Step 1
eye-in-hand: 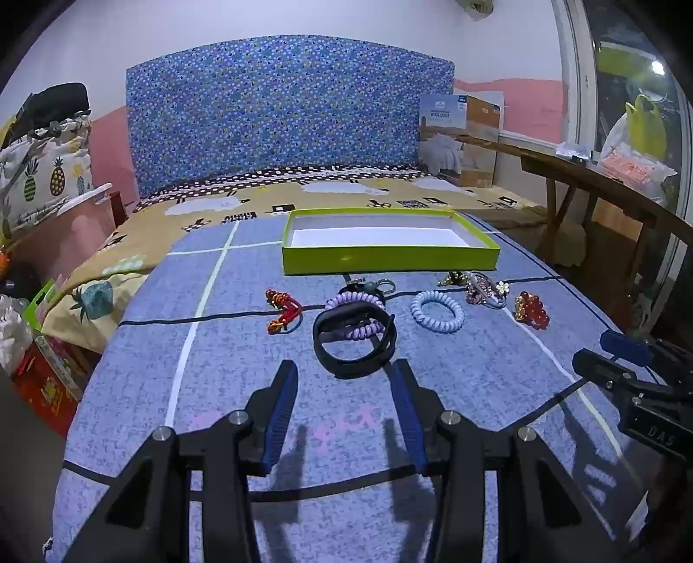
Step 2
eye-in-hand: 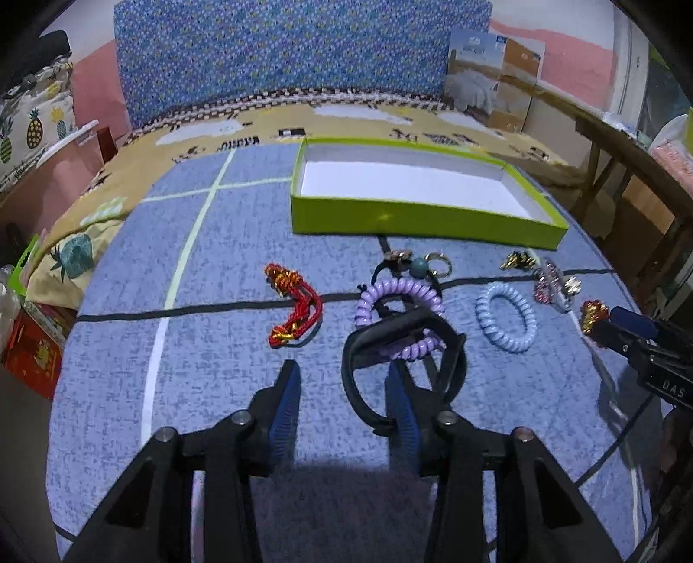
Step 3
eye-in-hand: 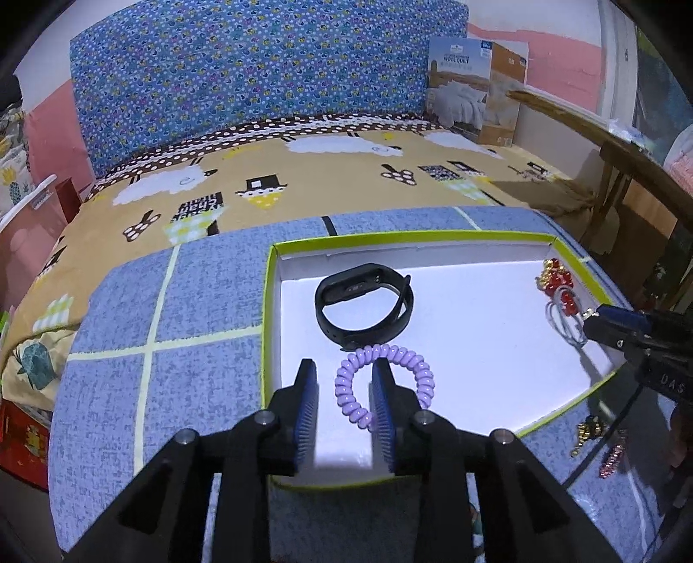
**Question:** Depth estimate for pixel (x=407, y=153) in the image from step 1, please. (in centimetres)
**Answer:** Pixel (x=407, y=153) in the image from step 1 has a depth from the camera of 143.9 cm.

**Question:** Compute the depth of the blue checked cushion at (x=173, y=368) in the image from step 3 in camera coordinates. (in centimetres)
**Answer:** The blue checked cushion at (x=173, y=368) in the image from step 3 is at a depth of 14.3 cm.

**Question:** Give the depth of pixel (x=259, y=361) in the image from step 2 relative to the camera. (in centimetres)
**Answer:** Pixel (x=259, y=361) in the image from step 2 has a depth from the camera of 13.2 cm.

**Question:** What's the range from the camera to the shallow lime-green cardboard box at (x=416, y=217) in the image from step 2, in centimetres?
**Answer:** The shallow lime-green cardboard box at (x=416, y=217) in the image from step 2 appears at a camera distance of 18.9 cm.

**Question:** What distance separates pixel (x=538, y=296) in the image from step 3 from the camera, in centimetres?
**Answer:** Seen from the camera, pixel (x=538, y=296) in the image from step 3 lies at a depth of 18.9 cm.

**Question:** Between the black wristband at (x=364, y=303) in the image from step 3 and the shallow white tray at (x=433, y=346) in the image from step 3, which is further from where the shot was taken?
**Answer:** Between the shallow white tray at (x=433, y=346) in the image from step 3 and the black wristband at (x=364, y=303) in the image from step 3, the object deeper in the scene is the black wristband.

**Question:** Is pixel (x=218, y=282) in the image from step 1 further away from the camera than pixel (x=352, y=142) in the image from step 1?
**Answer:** no

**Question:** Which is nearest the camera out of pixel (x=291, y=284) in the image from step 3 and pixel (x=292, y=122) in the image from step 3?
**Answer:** From the camera's viewpoint, the closer of pixel (x=291, y=284) in the image from step 3 and pixel (x=292, y=122) in the image from step 3 is pixel (x=291, y=284) in the image from step 3.

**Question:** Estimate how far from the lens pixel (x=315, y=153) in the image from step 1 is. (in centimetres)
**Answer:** The depth of pixel (x=315, y=153) in the image from step 1 is 130.4 cm.

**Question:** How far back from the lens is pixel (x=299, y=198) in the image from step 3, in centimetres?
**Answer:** Pixel (x=299, y=198) in the image from step 3 has a depth from the camera of 44.1 cm.

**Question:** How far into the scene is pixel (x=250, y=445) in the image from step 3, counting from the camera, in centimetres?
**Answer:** Pixel (x=250, y=445) in the image from step 3 lies at roughly 6.4 cm from the camera.

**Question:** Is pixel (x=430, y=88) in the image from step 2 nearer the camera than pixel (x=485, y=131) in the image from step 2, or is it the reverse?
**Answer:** When pixel (x=430, y=88) in the image from step 2 and pixel (x=485, y=131) in the image from step 2 are compared by distance to the camera, the closer is pixel (x=485, y=131) in the image from step 2.

